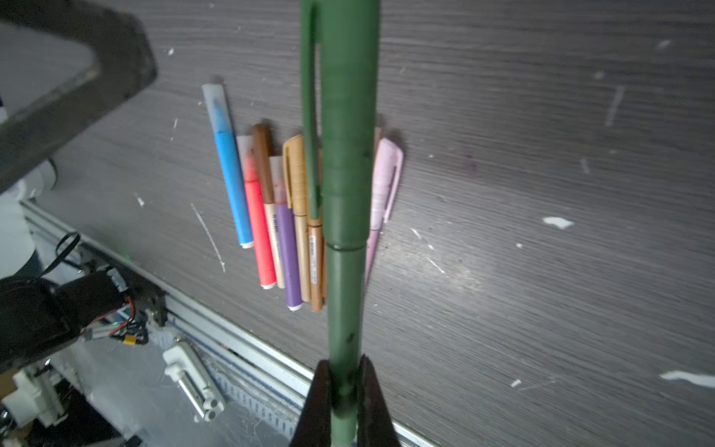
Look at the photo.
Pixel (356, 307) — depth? around 7.3 cm
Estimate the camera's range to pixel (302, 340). around 26.4 cm
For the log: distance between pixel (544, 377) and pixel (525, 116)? around 16.1 cm
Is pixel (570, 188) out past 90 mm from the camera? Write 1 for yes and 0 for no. 1
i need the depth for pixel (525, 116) around 14.2 cm
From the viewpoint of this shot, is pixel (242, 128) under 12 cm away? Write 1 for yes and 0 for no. 0
